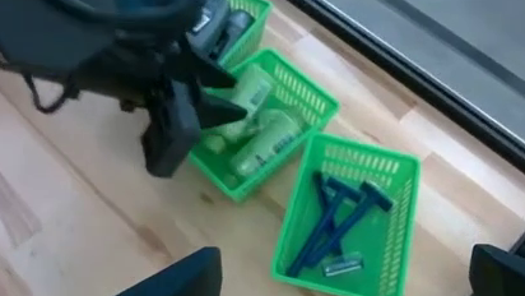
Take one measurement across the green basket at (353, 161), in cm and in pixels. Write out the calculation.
Real size ≈ 14.6 cm
Edge pixels: (334, 293), (370, 146)
Size in the image = sqrt((370 - 334)^2 + (293 - 146)^2) = 151 px
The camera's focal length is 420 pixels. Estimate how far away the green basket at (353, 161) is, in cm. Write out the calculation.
Distance from the camera = focal length * real size / size in the image = 420 * 14.6 / 151 = 40.6 cm
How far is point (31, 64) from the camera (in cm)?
20.5
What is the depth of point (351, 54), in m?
0.532
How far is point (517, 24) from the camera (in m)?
1.866
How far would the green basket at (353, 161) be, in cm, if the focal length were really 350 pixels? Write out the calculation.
Distance from the camera = focal length * real size / size in the image = 350 * 14.6 / 151 = 33.8 cm
